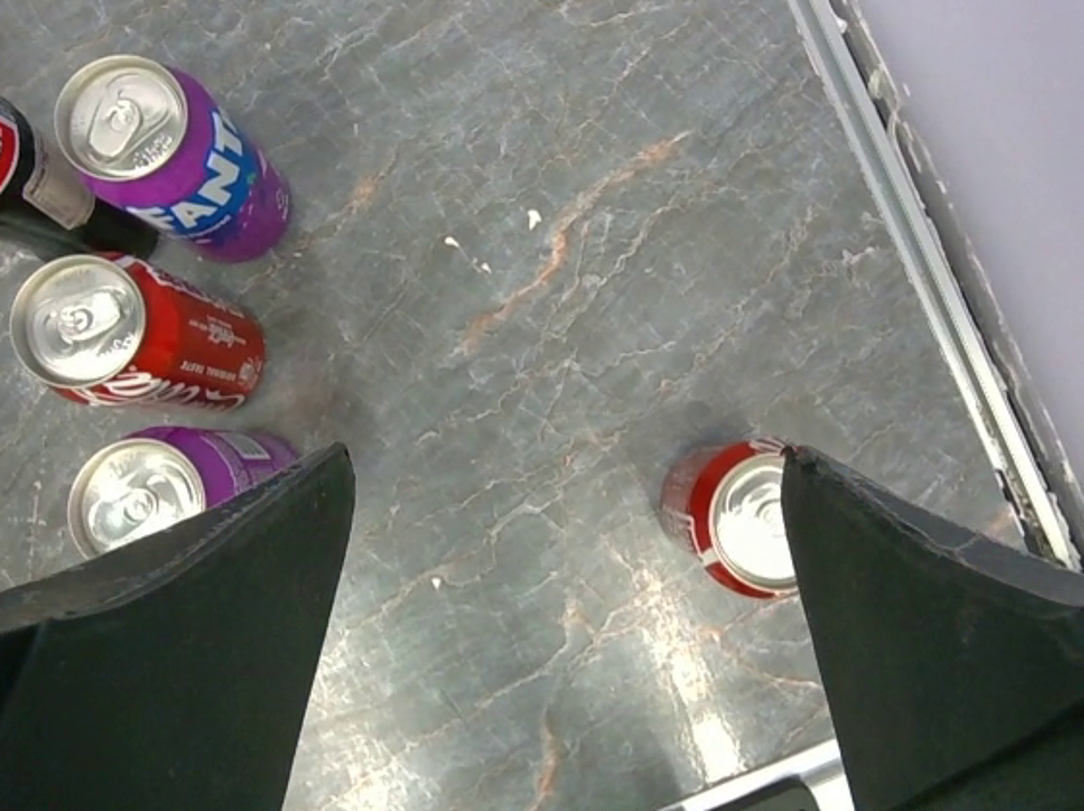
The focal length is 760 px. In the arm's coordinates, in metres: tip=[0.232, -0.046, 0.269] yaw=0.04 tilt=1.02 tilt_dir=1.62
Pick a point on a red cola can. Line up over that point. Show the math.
Red cola can: at (113, 331)
Going straight down, the gripper lands at: (571, 482)
Gap right in the picture ~ -0.183 m
Gap up in the picture ~ 0.058 m
Picture right, in the arm's axes = (cos(yaw), sin(yaw)) = (cos(0.04), sin(0.04)) = (0.999, 0.040)
Picture up, in the arm's axes = (-sin(yaw), cos(yaw)) = (-0.040, 0.999)
Move = gap right * picture right + gap up * picture up = -0.183 * (0.999, 0.040) + 0.058 * (-0.040, 0.999) = (-0.185, 0.051) m
Target = tip + move = (0.232, -0.046) + (-0.185, 0.051) = (0.047, 0.005) m
Length of the move = sqrt((-0.185)**2 + 0.051**2) = 0.192 m
Already lined up (within 0.02 m)? 0.192 >= 0.02, so no
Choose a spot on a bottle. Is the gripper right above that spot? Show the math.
Bottle: at (22, 195)
Going straight down, the gripper lands at: (571, 482)
Gap right in the picture ~ -0.233 m
Gap up in the picture ~ 0.119 m
Picture right, in the arm's axes = (cos(yaw), sin(yaw)) = (cos(0.04), sin(0.04)) = (0.999, 0.040)
Picture up, in the arm's axes = (-sin(yaw), cos(yaw)) = (-0.040, 0.999)
Move = gap right * picture right + gap up * picture up = -0.233 * (0.999, 0.040) + 0.119 * (-0.040, 0.999) = (-0.238, 0.110) m
Target = tip + move = (0.232, -0.046) + (-0.238, 0.110) = (-0.006, 0.064) m
Length of the move = sqrt((-0.238)**2 + 0.110**2) = 0.262 m
Lined up (within 0.02 m)? 0.262 >= 0.02, so no
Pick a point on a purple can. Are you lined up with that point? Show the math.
Purple can: at (155, 147)
Going straight down, the gripper lands at: (571, 482)
Gap right in the picture ~ -0.170 m
Gap up in the picture ~ 0.134 m
Picture right, in the arm's axes = (cos(yaw), sin(yaw)) = (cos(0.04), sin(0.04)) = (0.999, 0.040)
Picture up, in the arm's axes = (-sin(yaw), cos(yaw)) = (-0.040, 0.999)
Move = gap right * picture right + gap up * picture up = -0.170 * (0.999, 0.040) + 0.134 * (-0.040, 0.999) = (-0.175, 0.127) m
Target = tip + move = (0.232, -0.046) + (-0.175, 0.127) = (0.057, 0.081) m
Length of the move = sqrt((-0.175)**2 + 0.127**2) = 0.216 m
Lined up (within 0.02 m)? 0.216 >= 0.02, so no
